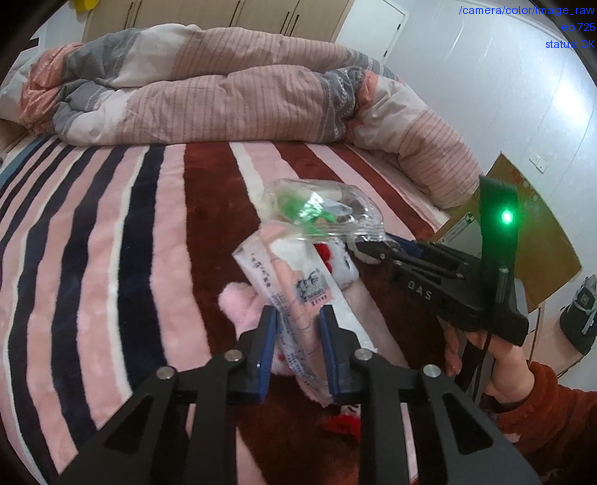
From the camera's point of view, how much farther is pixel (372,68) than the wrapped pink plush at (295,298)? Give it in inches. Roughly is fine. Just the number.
12

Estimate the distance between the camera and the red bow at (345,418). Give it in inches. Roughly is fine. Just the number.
4

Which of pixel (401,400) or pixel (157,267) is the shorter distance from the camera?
pixel (401,400)

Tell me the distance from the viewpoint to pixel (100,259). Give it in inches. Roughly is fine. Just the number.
6

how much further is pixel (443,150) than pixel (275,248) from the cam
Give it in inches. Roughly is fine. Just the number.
9

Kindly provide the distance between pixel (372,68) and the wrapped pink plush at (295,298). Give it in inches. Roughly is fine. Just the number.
24

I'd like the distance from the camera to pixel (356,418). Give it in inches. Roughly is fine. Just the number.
4

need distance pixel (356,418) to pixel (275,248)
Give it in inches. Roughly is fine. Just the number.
5

